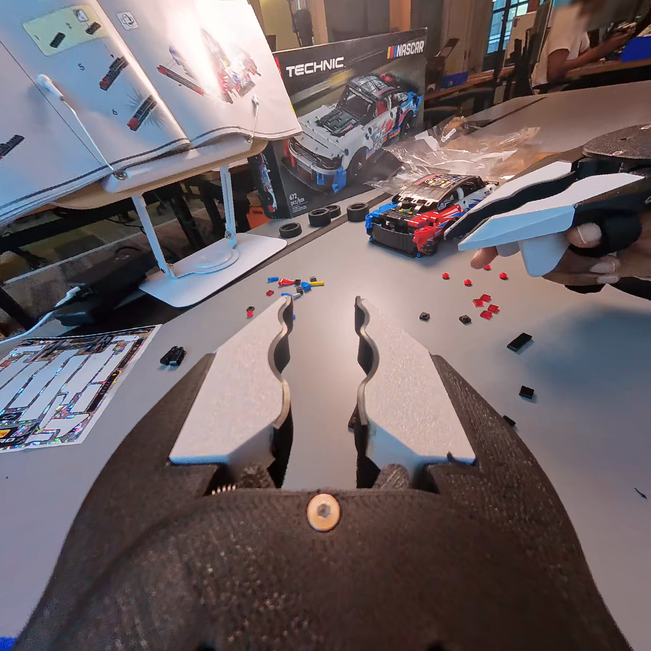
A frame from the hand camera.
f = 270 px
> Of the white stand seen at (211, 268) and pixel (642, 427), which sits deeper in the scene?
white stand seen at (211, 268)
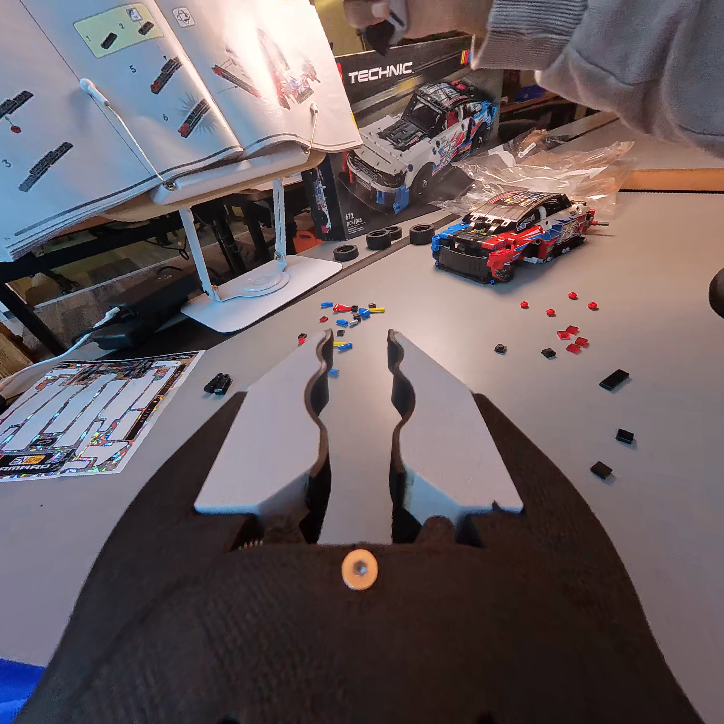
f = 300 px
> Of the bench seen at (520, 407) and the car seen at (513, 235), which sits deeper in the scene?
car
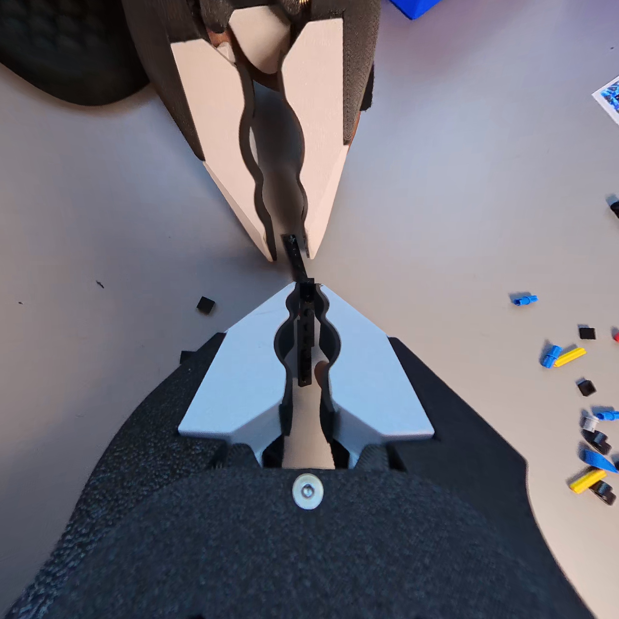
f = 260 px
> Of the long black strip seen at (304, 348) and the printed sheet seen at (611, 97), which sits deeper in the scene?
printed sheet
